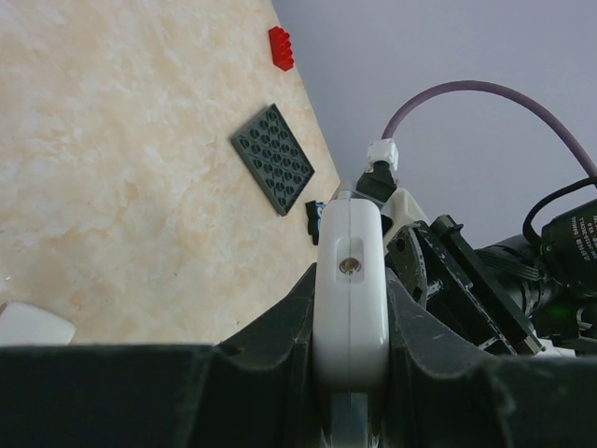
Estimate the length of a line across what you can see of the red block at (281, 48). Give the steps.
Real span ≈ 7.3 cm
Endpoints: (277, 26), (285, 70)
Apparent span = sqrt((285 - 277)^2 + (70 - 26)^2) = 45 px
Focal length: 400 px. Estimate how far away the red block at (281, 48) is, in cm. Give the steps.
Distance from the camera = focal length * real span / apparent span = 400 * 7.3 / 45 = 64.9 cm
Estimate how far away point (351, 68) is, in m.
0.76
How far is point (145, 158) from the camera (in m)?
0.41
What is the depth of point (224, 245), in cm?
47.3
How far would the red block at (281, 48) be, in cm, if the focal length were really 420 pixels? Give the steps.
Distance from the camera = focal length * real span / apparent span = 420 * 7.3 / 45 = 68.1 cm
